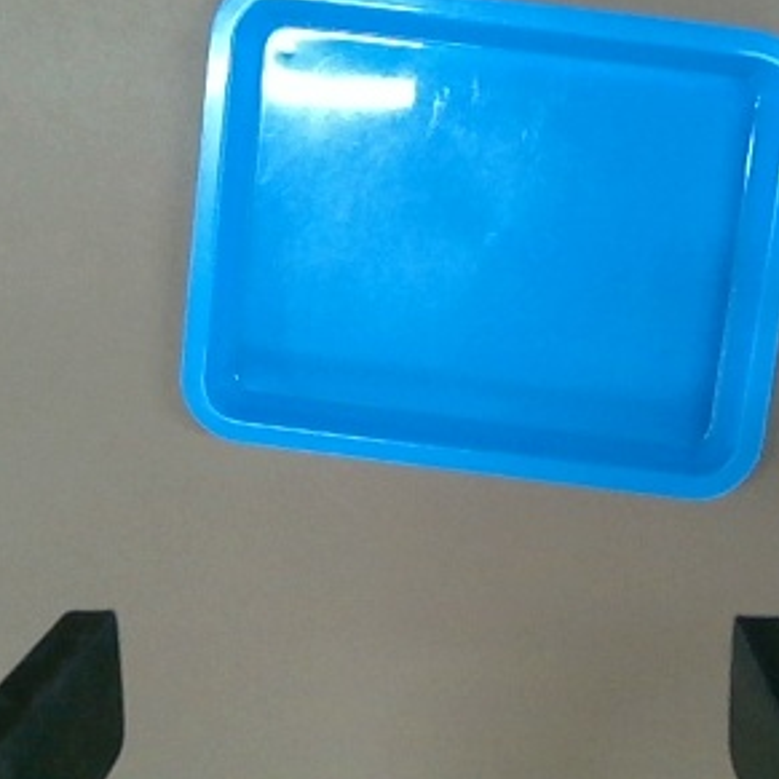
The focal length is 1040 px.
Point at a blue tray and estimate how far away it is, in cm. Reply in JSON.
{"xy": [496, 269], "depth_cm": 60.9}
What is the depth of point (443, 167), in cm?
60.2
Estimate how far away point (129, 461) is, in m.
0.626
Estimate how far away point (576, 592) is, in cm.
63.1
